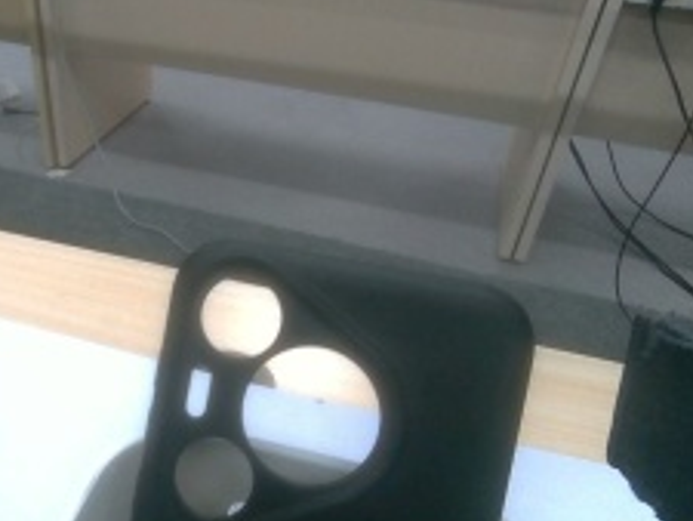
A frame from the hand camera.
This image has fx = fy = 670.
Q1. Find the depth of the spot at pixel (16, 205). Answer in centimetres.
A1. 155.6cm

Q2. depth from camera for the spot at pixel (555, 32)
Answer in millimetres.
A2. 1397mm

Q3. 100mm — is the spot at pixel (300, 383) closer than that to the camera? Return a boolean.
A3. False

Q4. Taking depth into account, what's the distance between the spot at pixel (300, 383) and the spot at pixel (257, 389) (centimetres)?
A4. 2.3cm

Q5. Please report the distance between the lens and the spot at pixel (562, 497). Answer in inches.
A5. 11.2in

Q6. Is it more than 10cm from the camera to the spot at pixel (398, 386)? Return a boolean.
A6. True

